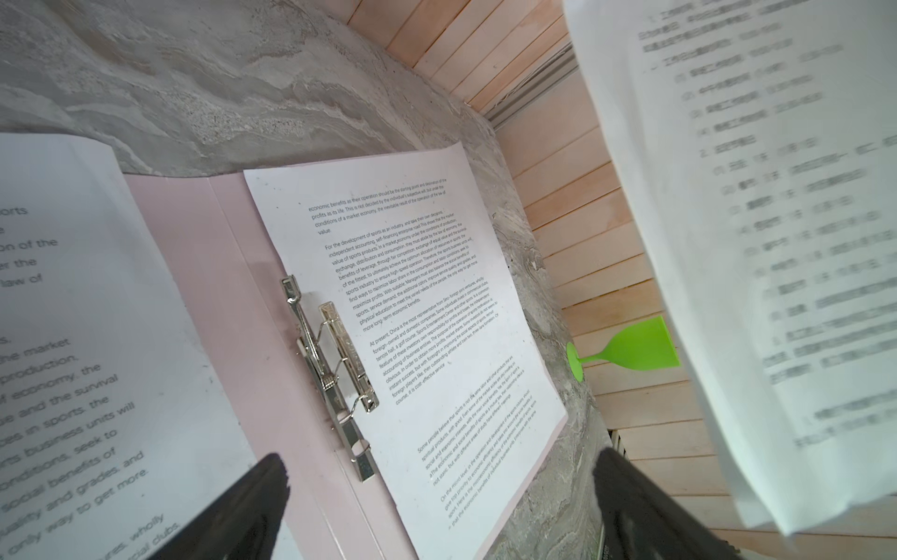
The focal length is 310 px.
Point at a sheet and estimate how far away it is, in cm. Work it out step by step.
Pixel: (381, 232)
Edge pixels: (352, 159), (501, 525)
Size in pixels = √((501 - 352)² + (525 - 159)²) = 395 px
Physical size ≈ 35.4 cm
Depth = focal length × physical size / size in pixels = 310 × 35.4 / 395 = 27.8 cm
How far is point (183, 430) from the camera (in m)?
0.145
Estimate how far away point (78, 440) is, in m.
0.121
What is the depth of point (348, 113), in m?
0.318
